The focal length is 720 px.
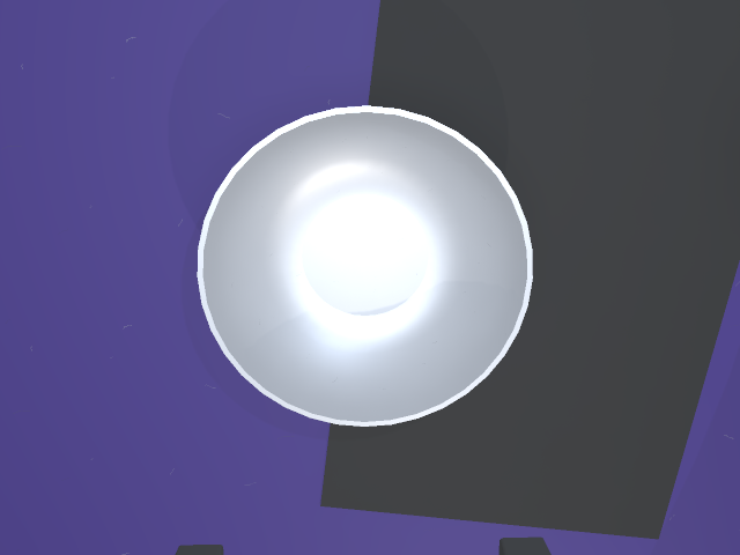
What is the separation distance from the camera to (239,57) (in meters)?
0.392

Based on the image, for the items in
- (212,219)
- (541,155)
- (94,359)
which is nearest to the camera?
(212,219)

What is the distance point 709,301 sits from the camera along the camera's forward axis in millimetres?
437

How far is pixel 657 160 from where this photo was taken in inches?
16.17

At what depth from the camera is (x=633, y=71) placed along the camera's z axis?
39.6cm

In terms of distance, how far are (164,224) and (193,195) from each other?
25 mm

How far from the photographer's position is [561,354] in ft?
1.467

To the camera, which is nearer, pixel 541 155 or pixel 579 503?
pixel 541 155

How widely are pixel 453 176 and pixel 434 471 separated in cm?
19.8

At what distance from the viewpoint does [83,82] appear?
1.297 feet

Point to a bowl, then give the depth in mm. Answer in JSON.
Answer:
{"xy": [364, 266], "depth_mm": 424}

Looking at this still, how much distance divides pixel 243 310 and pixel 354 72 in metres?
0.147

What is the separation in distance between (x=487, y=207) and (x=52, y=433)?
0.308m

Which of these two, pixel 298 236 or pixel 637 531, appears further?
pixel 637 531

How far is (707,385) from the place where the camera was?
456 mm

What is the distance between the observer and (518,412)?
0.459 meters

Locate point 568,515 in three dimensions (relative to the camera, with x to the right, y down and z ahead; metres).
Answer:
(0.133, 0.159, 0.483)

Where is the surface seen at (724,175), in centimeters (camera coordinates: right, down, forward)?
(20.4, -5.9, 41.4)
